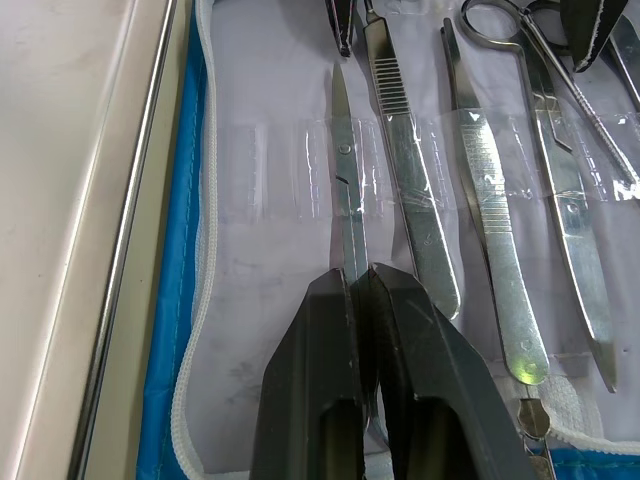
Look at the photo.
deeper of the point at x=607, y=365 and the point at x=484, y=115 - the point at x=484, y=115
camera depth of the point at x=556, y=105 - 0.126 m
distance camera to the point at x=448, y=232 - 0.110 m
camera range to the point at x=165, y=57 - 0.133 m
